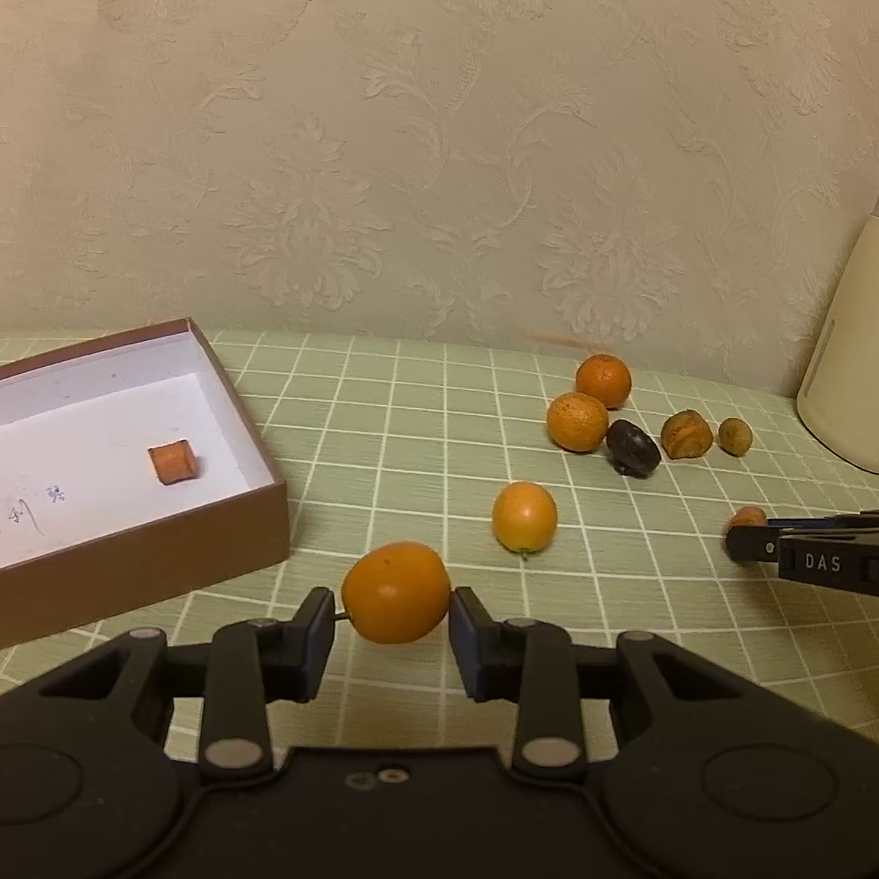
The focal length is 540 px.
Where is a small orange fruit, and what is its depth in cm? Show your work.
Location: (397, 589)
Edge pixels: (349, 614), (446, 571)
Span in pixels = √((446 − 349)² + (614 − 571)²) = 106 px
Physical span ≈ 3.0 cm
Depth = focal length × physical span / span in pixels = 540 × 3.0 / 106 = 15.3 cm
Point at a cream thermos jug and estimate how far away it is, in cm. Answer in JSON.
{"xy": [854, 387], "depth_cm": 33.3}
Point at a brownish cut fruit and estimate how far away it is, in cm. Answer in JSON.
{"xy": [686, 436], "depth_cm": 32.6}
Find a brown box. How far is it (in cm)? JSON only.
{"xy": [0, 505], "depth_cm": 25.4}
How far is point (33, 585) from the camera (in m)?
0.177
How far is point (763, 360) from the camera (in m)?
0.447
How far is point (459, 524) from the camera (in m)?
0.276
